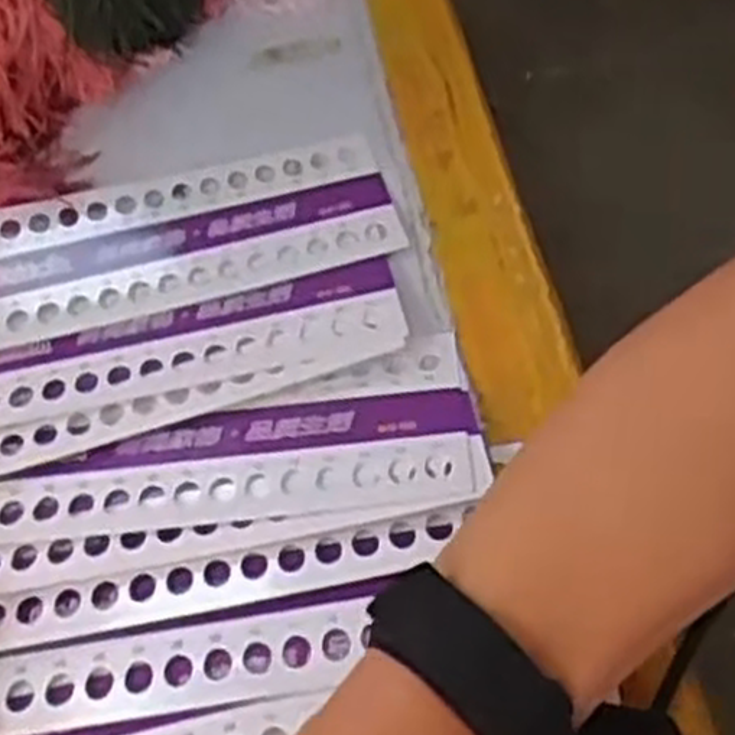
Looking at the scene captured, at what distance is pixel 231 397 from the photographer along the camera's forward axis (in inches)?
18.13

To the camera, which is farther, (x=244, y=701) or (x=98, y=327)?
(x=98, y=327)

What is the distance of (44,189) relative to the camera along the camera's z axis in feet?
1.79

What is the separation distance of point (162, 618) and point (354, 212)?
0.21m

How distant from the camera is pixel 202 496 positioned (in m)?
0.43

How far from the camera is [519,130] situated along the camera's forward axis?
1.60 metres

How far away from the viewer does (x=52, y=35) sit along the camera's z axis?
0.57 meters

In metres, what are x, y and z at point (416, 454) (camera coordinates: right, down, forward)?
(0.018, 0.032, 0.432)

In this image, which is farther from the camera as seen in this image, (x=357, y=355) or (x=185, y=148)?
(x=185, y=148)

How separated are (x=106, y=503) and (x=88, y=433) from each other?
35 mm

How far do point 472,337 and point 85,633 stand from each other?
7.47 inches

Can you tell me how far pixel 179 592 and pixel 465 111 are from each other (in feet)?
0.92

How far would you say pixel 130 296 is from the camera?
507mm

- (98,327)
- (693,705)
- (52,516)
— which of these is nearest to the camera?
(693,705)

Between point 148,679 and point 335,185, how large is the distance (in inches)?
9.75

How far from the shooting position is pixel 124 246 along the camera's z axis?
0.53m

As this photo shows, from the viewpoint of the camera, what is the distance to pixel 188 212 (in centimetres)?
53.8

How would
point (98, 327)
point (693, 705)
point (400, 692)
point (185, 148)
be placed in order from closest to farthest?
point (400, 692)
point (693, 705)
point (98, 327)
point (185, 148)

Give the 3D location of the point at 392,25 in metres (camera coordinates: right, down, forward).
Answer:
(0.013, -0.184, 0.611)

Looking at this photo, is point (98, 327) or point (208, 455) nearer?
point (208, 455)

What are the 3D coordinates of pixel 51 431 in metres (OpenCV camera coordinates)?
(-0.126, 0.025, 0.461)

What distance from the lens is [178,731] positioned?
379 mm

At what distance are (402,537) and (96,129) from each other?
288 millimetres
